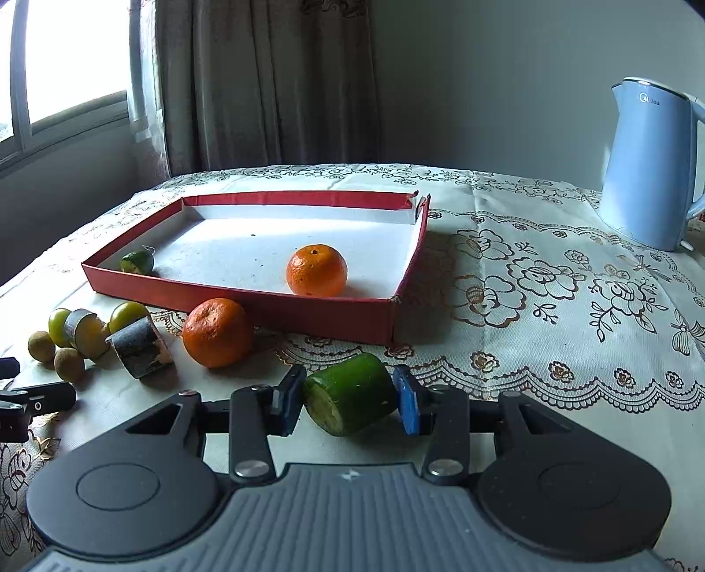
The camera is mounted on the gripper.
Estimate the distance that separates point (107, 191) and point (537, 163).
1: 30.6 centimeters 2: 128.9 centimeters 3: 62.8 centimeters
2
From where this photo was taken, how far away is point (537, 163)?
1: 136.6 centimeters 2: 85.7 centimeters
2
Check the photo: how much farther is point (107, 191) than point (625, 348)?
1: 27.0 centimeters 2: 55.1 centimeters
2
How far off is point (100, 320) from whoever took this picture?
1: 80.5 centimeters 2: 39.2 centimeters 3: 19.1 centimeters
3
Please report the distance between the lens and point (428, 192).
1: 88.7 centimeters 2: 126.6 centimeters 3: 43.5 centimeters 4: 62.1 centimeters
3
